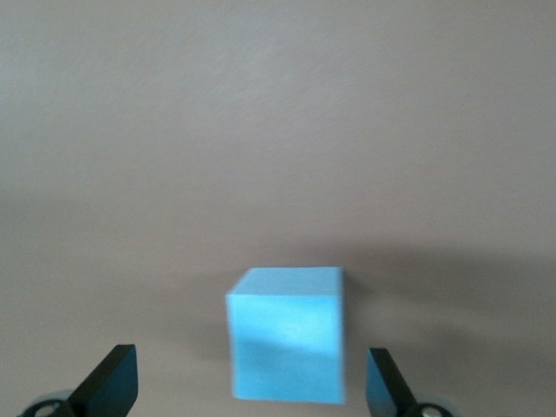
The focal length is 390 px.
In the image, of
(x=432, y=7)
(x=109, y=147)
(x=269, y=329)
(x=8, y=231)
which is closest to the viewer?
(x=269, y=329)

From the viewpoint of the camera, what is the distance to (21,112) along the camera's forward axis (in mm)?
291

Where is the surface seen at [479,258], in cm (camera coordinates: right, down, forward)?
(12.9, 3.2, 24.7)

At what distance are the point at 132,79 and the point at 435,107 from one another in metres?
0.20

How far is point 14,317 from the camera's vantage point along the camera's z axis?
12.16 inches

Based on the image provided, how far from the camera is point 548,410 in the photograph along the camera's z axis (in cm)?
24.9

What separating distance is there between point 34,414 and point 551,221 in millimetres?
273

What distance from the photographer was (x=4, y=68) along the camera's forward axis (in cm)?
29.0

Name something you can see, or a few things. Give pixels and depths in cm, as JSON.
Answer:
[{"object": "blue block", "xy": [289, 348], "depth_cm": 20.3}]

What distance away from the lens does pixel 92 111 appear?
0.28 meters

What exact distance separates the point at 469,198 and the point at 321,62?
128mm

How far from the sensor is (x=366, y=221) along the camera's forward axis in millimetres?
257

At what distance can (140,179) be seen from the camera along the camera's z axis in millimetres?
280

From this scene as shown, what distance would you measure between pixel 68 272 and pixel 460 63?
31.0 centimetres

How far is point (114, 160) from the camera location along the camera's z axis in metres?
0.28

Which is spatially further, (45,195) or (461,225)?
(45,195)

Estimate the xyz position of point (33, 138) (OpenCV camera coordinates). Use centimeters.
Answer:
(-18.1, -5.2, 29.1)

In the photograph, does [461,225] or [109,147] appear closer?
[461,225]
